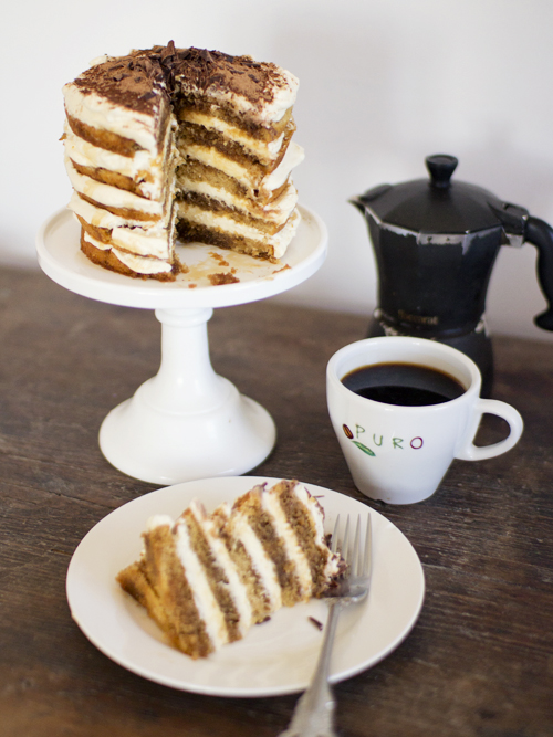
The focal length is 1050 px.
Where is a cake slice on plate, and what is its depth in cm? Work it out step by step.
Position in the image: (232, 565)
Endpoints: (139, 602), (323, 527)
Size in pixels = sqrt((323 - 139)**2 + (602 - 527)**2) = 199 px
Actual size ~ 10.8 cm
Depth = focal length * actual size / size in pixels = 1050 * 10.8 / 199 = 57.0 cm
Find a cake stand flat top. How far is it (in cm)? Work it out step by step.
Position in the image: (189, 283)
Endpoints: (41, 267), (317, 267)
Size in pixels = 317 - 41 = 276 px
Actual size ~ 17.1 cm
Depth = focal length * actual size / size in pixels = 1050 * 17.1 / 276 = 65.1 cm
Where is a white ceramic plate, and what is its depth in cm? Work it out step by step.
Position in the image: (265, 642)
Endpoints: (70, 592), (415, 616)
Size in pixels = sqrt((415 - 70)**2 + (616 - 592)**2) = 346 px
Actual size ~ 18.3 cm
Depth = focal length * actual size / size in pixels = 1050 * 18.3 / 346 = 55.5 cm
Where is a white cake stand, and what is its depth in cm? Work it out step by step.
Position in the image: (185, 377)
Endpoints: (178, 246), (194, 478)
Size in pixels = sqrt((194 - 178)**2 + (478 - 246)**2) = 233 px
Actual size ~ 15.3 cm
Depth = focal length * actual size / size in pixels = 1050 * 15.3 / 233 = 68.9 cm
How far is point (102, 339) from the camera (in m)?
0.857
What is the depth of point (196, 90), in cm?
65.8
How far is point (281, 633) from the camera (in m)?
0.561
